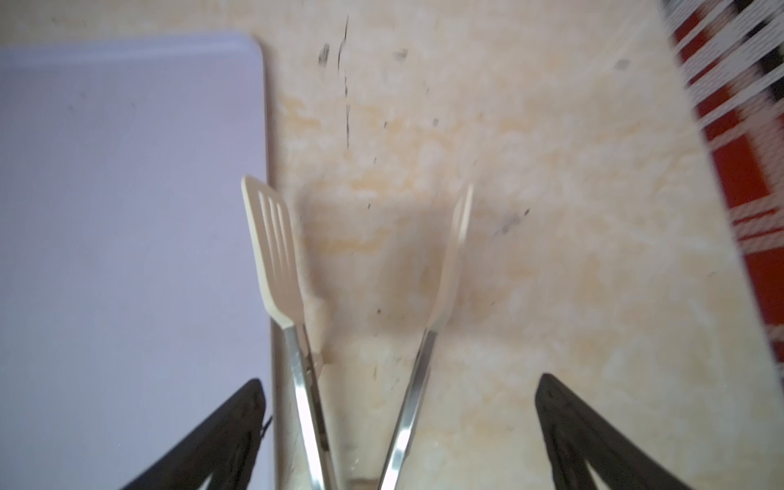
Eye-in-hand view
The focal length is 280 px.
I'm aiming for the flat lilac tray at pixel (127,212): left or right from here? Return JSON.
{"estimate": "left"}
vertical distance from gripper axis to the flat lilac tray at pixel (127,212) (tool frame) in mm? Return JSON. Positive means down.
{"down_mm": -9}
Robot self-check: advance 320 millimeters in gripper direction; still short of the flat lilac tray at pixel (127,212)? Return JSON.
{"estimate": false}
